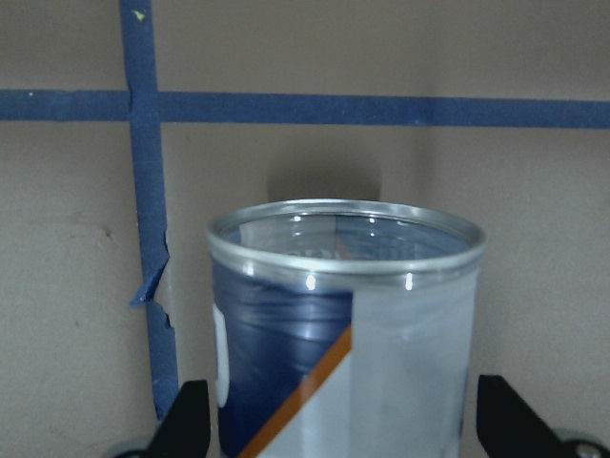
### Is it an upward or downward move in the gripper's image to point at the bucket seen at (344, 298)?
up

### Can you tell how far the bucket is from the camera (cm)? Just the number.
10.8

